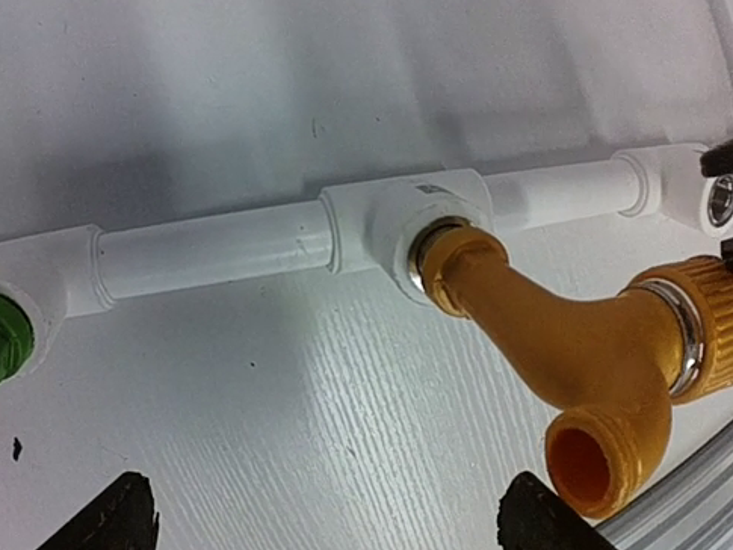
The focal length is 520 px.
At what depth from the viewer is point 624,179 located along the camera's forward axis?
216 millimetres

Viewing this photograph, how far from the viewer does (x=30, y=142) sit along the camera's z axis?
0.603 feet

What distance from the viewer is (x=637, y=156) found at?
221 mm

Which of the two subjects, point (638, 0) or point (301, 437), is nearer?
point (301, 437)

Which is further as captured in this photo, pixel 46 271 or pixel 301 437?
pixel 301 437

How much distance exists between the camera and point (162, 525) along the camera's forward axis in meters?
0.20

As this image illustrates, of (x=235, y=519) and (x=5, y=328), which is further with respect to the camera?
(x=235, y=519)

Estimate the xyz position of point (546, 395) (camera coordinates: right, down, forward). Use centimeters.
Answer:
(3.8, 2.5, 10.2)

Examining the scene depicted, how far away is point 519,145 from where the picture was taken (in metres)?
0.23

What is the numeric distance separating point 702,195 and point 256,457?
227mm

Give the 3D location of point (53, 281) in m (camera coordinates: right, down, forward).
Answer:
(-0.104, 0.004, 0.151)

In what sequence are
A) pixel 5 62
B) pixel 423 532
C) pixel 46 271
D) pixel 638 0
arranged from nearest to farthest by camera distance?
pixel 46 271, pixel 5 62, pixel 423 532, pixel 638 0

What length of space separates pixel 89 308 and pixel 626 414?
169 mm

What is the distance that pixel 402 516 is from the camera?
0.735ft

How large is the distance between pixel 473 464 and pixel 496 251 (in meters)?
0.13

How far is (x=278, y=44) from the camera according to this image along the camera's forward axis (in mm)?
208

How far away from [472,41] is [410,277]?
0.454 ft

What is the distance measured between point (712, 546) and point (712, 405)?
0.335 ft

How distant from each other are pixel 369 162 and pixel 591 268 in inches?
4.92

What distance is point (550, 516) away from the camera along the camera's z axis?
7.9 centimetres

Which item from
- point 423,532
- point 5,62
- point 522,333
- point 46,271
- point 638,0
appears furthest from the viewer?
point 638,0

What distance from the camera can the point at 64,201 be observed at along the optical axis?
18.8 centimetres

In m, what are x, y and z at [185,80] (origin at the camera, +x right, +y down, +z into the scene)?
(-0.077, -0.082, 0.199)
